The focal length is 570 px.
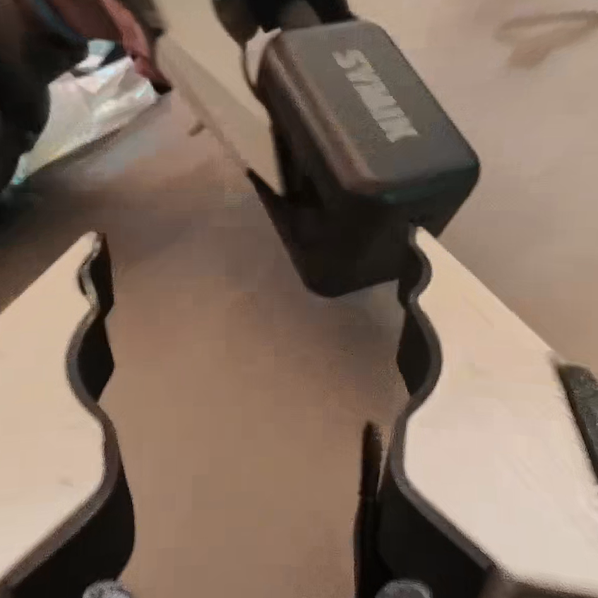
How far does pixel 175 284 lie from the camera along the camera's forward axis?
0.952 feet

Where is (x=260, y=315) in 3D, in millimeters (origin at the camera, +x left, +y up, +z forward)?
(20, -7, 262)

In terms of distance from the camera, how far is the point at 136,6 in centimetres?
17.7

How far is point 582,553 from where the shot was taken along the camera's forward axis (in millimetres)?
67

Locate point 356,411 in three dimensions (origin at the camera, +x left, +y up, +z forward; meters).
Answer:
(-0.020, -0.043, 0.223)

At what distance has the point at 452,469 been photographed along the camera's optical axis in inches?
2.97

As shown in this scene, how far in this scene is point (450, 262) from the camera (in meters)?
0.12

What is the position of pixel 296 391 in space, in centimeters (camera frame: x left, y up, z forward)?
(0.3, -3.7, 23.5)

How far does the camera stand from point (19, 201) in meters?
0.38

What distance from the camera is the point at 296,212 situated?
0.618 ft

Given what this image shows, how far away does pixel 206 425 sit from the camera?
23.8 cm

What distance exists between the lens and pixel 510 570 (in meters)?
0.06
